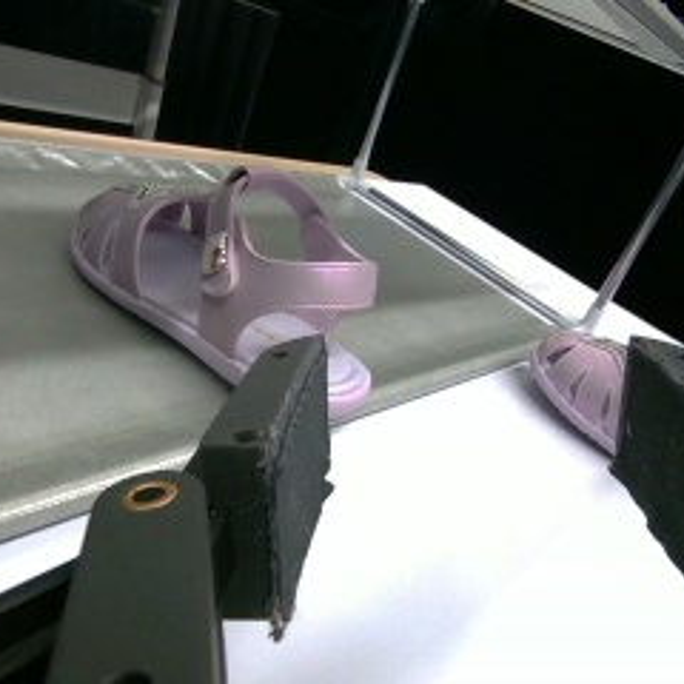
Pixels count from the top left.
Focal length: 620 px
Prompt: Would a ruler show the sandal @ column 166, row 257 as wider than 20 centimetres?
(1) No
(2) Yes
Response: (1)

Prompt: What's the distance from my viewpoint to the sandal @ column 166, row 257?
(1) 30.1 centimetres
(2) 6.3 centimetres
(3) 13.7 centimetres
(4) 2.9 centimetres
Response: (1)

